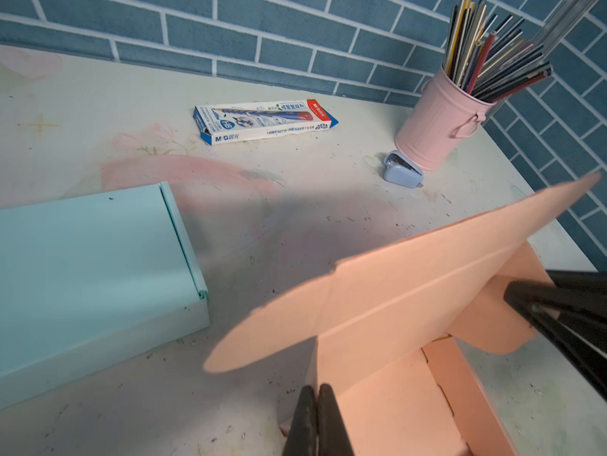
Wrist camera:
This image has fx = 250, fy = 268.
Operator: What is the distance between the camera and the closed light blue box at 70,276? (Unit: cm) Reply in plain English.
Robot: Around 16.6 centimeters.
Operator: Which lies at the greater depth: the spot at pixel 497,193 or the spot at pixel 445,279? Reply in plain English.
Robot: The spot at pixel 497,193, it's more distant.
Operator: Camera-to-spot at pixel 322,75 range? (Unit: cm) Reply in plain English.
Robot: The spot at pixel 322,75 sits about 48.3 centimeters away.
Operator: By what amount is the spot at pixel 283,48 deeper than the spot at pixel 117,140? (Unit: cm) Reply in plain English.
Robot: 14.5 centimeters.
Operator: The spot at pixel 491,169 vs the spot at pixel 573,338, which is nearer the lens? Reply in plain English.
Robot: The spot at pixel 573,338 sits closer.
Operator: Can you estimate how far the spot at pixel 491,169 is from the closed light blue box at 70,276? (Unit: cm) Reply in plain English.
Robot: Around 66.1 centimeters, point to point.
